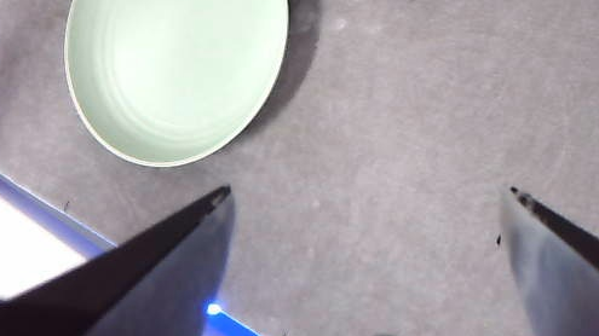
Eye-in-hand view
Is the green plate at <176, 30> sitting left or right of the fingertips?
From what I can see, left.
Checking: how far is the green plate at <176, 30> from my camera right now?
It's roughly 43 centimeters from the lens.
